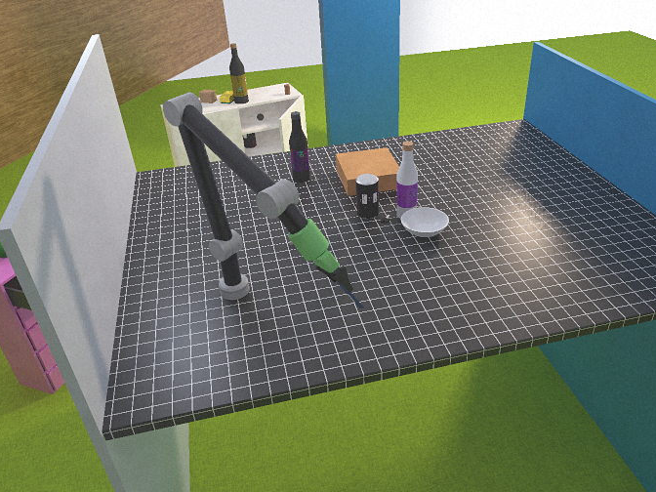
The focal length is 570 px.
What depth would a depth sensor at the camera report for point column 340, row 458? About 2.1 metres.
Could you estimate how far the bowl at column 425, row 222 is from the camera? Estimated at 1.7 metres.
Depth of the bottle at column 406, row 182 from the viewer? It's roughly 1.6 metres from the lens.
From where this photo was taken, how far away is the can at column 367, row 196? Somewhere near 1.7 metres.
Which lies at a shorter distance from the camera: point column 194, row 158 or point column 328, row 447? Point column 194, row 158.
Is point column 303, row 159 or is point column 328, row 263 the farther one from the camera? Point column 303, row 159.
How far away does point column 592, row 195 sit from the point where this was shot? Roughly 1.7 metres from the viewpoint.
